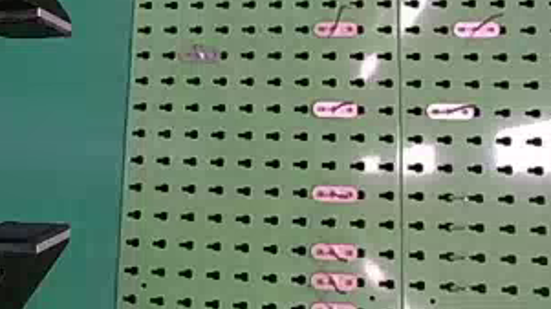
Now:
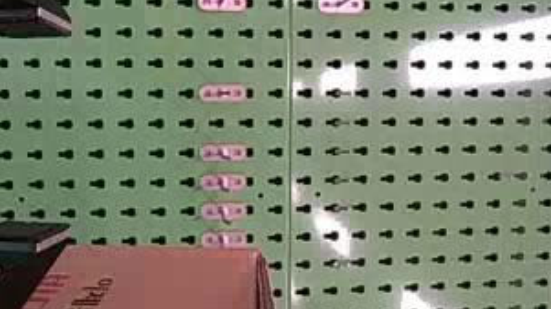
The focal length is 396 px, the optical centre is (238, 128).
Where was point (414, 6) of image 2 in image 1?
[526, 112]
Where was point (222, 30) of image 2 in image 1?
[335, 134]
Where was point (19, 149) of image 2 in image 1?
[145, 237]
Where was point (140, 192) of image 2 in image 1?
[252, 286]
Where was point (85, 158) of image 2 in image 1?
[203, 249]
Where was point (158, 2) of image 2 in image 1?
[277, 109]
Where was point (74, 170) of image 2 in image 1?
[192, 261]
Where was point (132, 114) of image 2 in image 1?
[249, 210]
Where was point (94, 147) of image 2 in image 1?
[212, 239]
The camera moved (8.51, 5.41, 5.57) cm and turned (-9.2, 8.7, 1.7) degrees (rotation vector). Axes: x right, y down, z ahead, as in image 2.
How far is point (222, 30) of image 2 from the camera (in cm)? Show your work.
Match in image 1: (335, 134)
Lens distortion: small
Without the rotation = (335, 134) rotated by (9.2, -8.7, -1.7) degrees = (273, 69)
Parallax in x = 273 - 222 = 51 px
Pixels from centre = 273 - 238 = 35 px
Depth = (focal length * move right - pixels from centre * move ahead) / parallax = (396 * 8.51 - 35 * 5.57) / 51 = (3369.96 - 194.95) / 51 = 3175.01 / 51 = 62.3 cm
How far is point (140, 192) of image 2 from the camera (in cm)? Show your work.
Match in image 1: (252, 286)
Lens distortion: small
Without the rotation = (252, 286) rotated by (9.2, -8.7, -1.7) degrees = (196, 217)
Parallax in x = 196 - 140 = 56 px
Pixels from centre = 196 - 238 = -42 px
Depth = (focal length * move right - pixels from centre * move ahead) / parallax = (396 * 8.51 - (-42) * 5.57) / 56 = (3369.96 - (-233.94)) / 56 = 3603.9 / 56 = 64.4 cm
